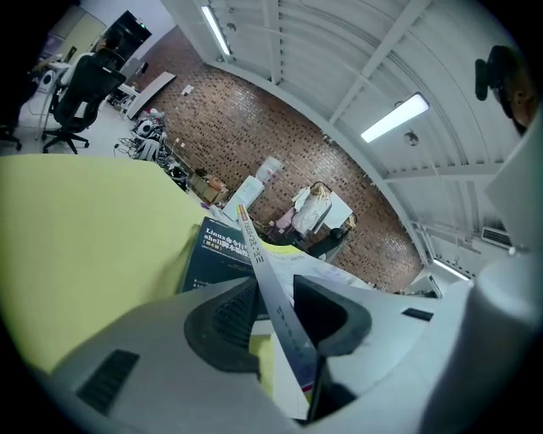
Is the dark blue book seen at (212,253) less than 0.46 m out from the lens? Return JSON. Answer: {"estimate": true}
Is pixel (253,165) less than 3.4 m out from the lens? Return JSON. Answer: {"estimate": true}
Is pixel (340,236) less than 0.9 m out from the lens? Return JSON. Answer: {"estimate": false}
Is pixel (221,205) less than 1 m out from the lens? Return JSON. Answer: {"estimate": false}
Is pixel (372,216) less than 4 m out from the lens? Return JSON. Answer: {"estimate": true}
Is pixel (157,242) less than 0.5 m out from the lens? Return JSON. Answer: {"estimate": true}
